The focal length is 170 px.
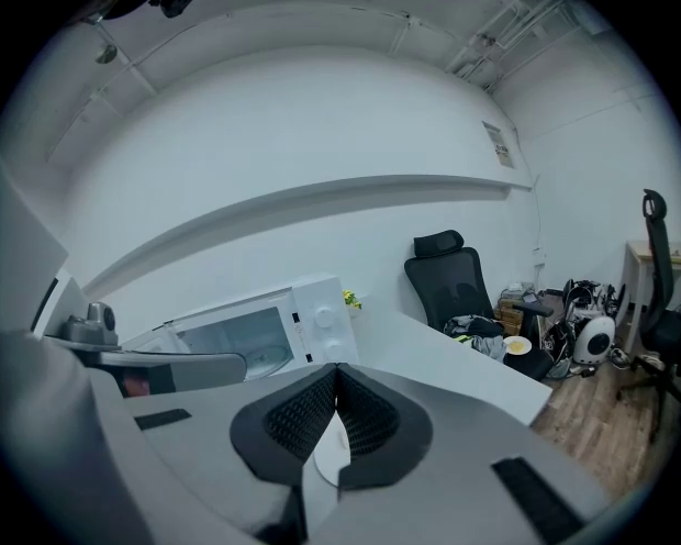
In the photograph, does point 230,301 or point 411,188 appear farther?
point 411,188

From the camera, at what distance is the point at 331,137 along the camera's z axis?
2.787 ft

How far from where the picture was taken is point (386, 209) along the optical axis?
1.077m

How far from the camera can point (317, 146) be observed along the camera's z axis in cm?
83.9

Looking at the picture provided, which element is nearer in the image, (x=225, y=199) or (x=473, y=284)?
(x=225, y=199)

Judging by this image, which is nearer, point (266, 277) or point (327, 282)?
point (327, 282)

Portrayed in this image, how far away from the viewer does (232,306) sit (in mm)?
309

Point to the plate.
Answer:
(323, 456)

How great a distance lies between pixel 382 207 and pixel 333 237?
40.5 centimetres

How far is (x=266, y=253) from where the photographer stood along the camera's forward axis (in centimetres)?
94.0

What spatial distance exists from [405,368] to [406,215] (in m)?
1.037

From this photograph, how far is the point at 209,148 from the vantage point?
0.711 m

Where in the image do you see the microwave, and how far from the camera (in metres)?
[260,324], 0.573 metres

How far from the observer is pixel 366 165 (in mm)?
898

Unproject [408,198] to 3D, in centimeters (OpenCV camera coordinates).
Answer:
(48.7, -53.9, 110.7)

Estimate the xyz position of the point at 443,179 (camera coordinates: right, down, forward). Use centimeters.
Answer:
(78.6, -71.9, 107.6)

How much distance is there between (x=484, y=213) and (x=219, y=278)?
2253mm

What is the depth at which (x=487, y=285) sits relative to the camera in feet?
4.257

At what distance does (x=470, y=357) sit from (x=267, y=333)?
647 mm
